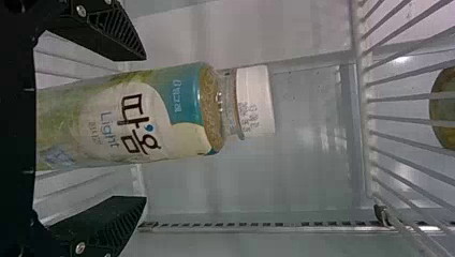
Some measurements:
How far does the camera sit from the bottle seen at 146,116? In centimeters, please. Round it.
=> Approx. 12 cm.
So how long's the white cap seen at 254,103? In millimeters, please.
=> Approx. 36 mm.
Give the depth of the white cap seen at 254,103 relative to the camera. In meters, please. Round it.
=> Approx. 0.12 m.
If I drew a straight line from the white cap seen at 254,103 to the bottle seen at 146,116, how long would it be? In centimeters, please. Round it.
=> Approx. 6 cm.
